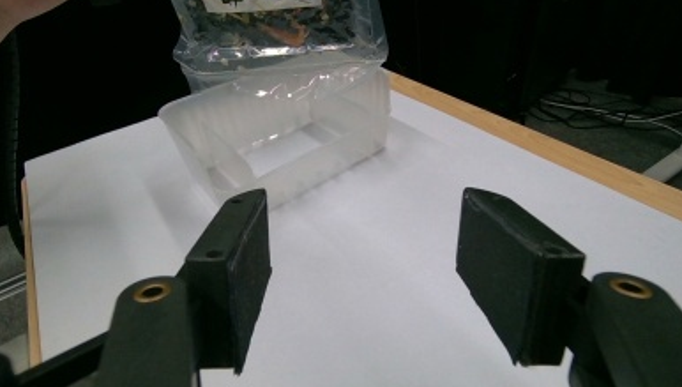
How far does the camera sit from the point at (546, 11)?
[A] 0.716m [B] 1.423m
B
The point at (497, 228) or the point at (136, 175): which one is farther away from the camera?
[A] the point at (497, 228) [B] the point at (136, 175)
B
Seen from the camera, which is farther off, the point at (651, 156) or the point at (46, 202)?
[A] the point at (46, 202) [B] the point at (651, 156)
B
The point at (431, 357) is how far from the camera?
[A] 0.273m [B] 0.402m
A
Depth to the point at (223, 345), please.
[A] 0.714m [B] 0.333m [C] 0.156m [D] 0.073m
D
How much is the distance from the point at (546, 11) to the point at (136, 175)?
[A] 1.538m [B] 3.175m
A
